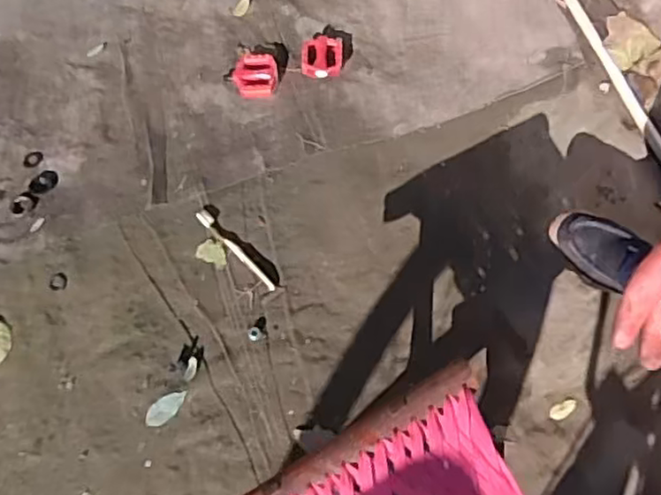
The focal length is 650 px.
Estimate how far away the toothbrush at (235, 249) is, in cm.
104.4
